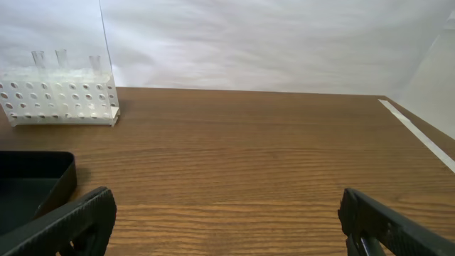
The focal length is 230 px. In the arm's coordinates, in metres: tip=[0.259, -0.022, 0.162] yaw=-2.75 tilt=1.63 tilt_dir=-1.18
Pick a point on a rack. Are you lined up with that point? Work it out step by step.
Rack: at (60, 99)
Going straight down, the gripper lands: below the image
Gap right in the image ~ -0.308 m
Gap up in the image ~ 0.291 m
Image right, in the arm's axes = (cos(yaw), sin(yaw)) = (cos(-2.75), sin(-2.75)) = (-0.924, -0.382)
Image up, in the arm's axes = (-sin(yaw), cos(yaw)) = (0.382, -0.924)
Move = gap right * image right + gap up * image up = -0.308 * (-0.924, -0.382) + 0.291 * (0.382, -0.924) = (0.396, -0.151) m
Goal = tip + move = (0.259, -0.022) + (0.396, -0.151) = (0.655, -0.173) m
Distance to move = sqrt(0.396**2 + (-0.151)**2) = 0.424 m
Lined up (within 0.02 m)? 0.424 >= 0.02, so no
